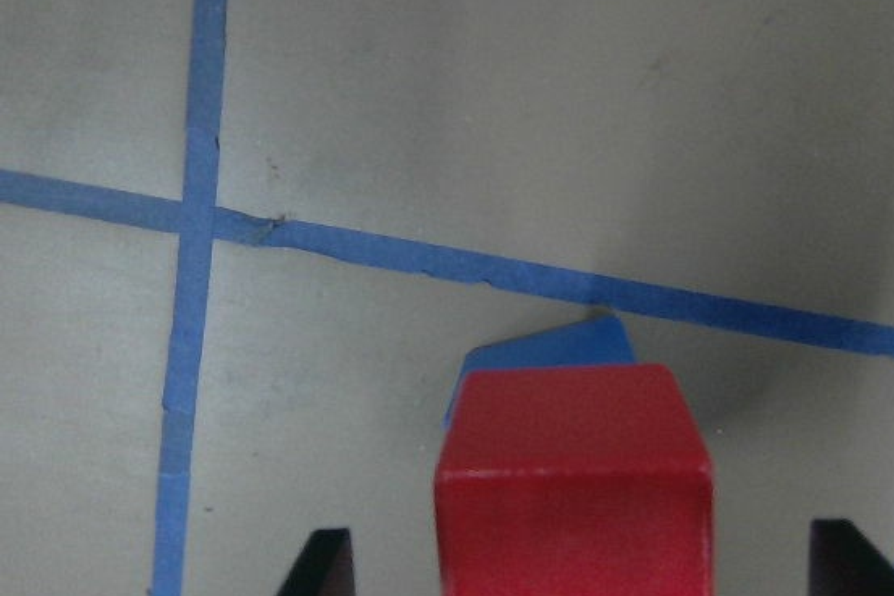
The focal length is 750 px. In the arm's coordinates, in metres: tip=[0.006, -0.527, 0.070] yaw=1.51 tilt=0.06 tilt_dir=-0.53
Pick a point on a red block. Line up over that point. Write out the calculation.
Red block: at (573, 478)
Spot straight below the gripper: (575, 540)
Offset right in the picture: about -0.002 m
Offset up in the picture: about 0.027 m
Picture right, in the arm's axes = (cos(yaw), sin(yaw)) = (cos(1.51), sin(1.51)) = (0.061, 0.998)
Picture up, in the arm's axes = (-sin(yaw), cos(yaw)) = (-0.998, 0.061)
Move = offset right * picture right + offset up * picture up = -0.002 * (0.061, 0.998) + 0.027 * (-0.998, 0.061) = (-0.027, 0.000) m
Goal = tip + move = (0.006, -0.527) + (-0.027, 0.000) = (-0.021, -0.527) m
Distance to move = sqrt((-0.027)^2 + 0.000^2) = 0.027 m
Already lined up (within 0.02 m)? 0.027 >= 0.02, so no
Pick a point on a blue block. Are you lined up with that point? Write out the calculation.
Blue block: at (598, 341)
Spot straight below the gripper: (575, 540)
Offset right in the picture: about 0.009 m
Offset up in the picture: about 0.031 m
Picture right, in the arm's axes = (cos(yaw), sin(yaw)) = (cos(1.51), sin(1.51)) = (0.061, 0.998)
Picture up, in the arm's axes = (-sin(yaw), cos(yaw)) = (-0.998, 0.061)
Move = offset right * picture right + offset up * picture up = 0.009 * (0.061, 0.998) + 0.031 * (-0.998, 0.061) = (-0.030, 0.011) m
Goal = tip + move = (0.006, -0.527) + (-0.030, 0.011) = (-0.024, -0.516) m
Distance to move = sqrt((-0.030)^2 + 0.011^2) = 0.032 m
Lined up (within 0.02 m)? 0.032 >= 0.02, so no
